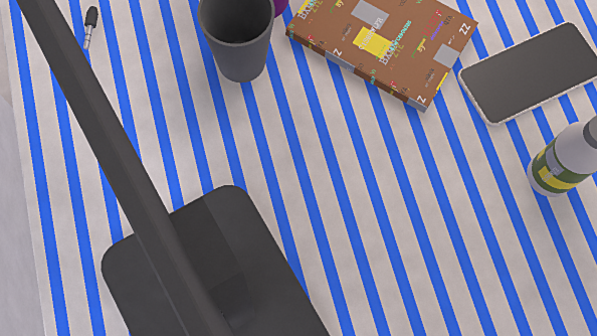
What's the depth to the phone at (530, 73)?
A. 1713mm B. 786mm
B. 786mm
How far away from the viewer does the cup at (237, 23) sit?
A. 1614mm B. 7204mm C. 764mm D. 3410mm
C. 764mm
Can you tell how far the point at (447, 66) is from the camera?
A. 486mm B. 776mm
B. 776mm
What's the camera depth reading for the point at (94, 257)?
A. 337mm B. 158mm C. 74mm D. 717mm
D. 717mm
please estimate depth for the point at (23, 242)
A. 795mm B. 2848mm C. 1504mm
C. 1504mm
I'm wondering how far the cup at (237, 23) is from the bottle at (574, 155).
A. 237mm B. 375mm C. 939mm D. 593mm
B. 375mm
